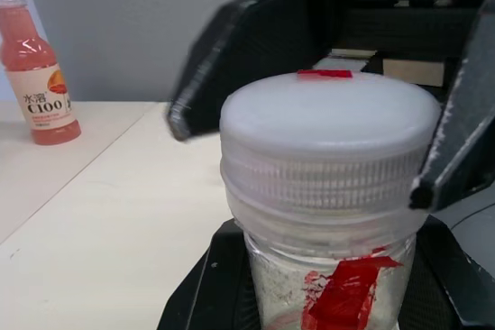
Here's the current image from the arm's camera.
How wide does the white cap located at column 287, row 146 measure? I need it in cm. Something like 3.2 cm.
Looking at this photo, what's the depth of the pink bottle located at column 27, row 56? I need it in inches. About 18.1 in.
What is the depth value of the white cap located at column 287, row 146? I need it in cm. It's about 5.1 cm away.
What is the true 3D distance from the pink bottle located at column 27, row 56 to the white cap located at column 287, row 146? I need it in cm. About 55.7 cm.
